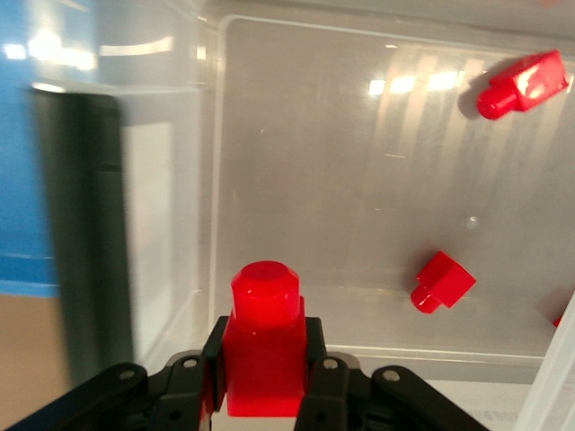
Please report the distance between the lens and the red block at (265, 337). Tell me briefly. The red block at (265, 337) lies at roughly 12.7 centimetres from the camera.
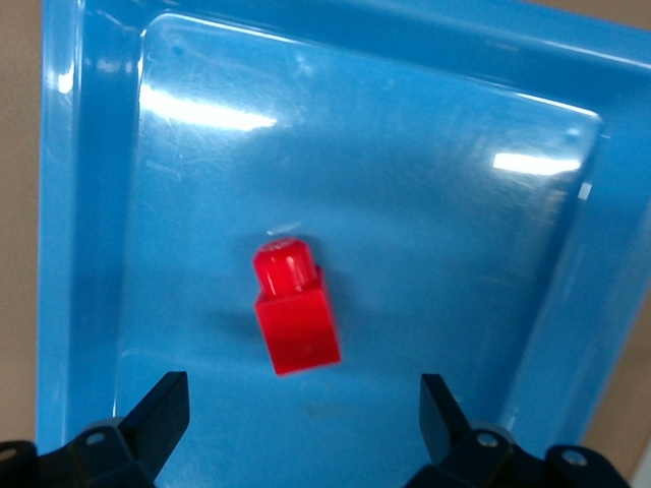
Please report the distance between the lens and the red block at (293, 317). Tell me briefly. The red block at (293, 317) lies at roughly 17.2 centimetres from the camera.
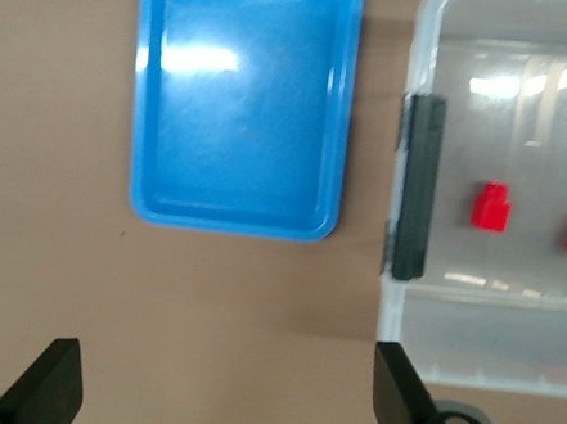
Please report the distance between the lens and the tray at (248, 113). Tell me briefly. The tray at (248, 113) lies at roughly 62.5 centimetres from the camera.
